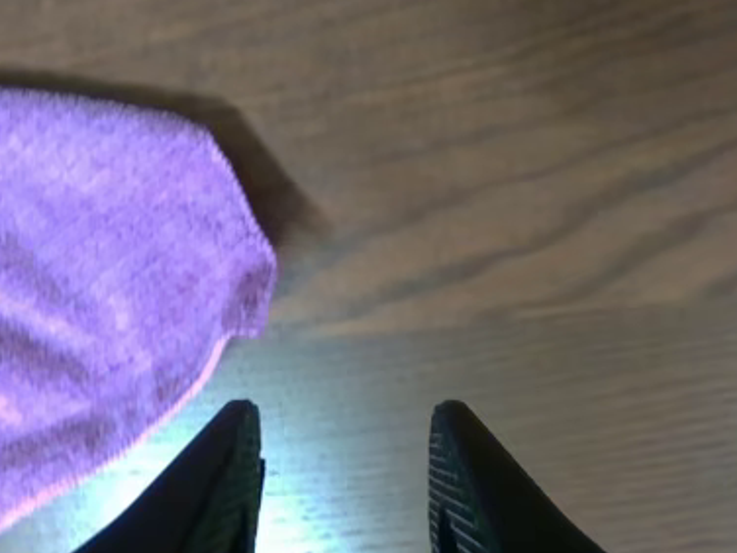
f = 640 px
The purple cloth located at (0, 267): still ahead of the fingertips after they advance 6cm in the direction they face? Return JSON. Answer: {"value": true}
I'm aiming for the purple cloth located at (0, 267): left or right from here? Return JSON. Answer: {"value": "left"}
